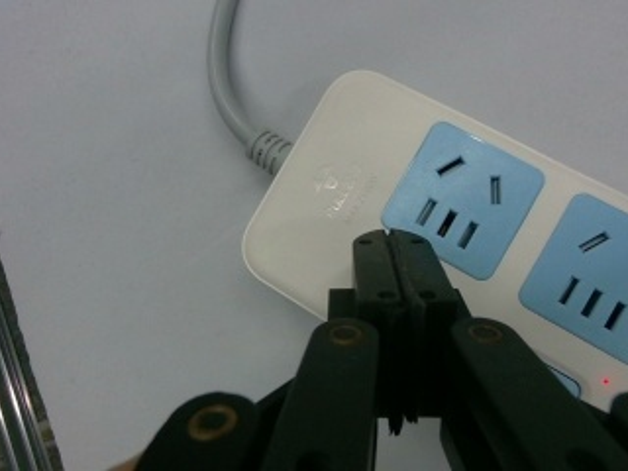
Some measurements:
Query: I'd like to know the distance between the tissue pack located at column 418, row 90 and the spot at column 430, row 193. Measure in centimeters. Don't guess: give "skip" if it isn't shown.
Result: skip
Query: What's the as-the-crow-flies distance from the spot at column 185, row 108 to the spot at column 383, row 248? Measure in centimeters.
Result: 11.6
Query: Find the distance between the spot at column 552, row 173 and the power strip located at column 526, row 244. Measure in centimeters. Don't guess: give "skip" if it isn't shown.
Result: 2.1
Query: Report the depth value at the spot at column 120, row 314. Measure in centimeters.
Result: 16.9
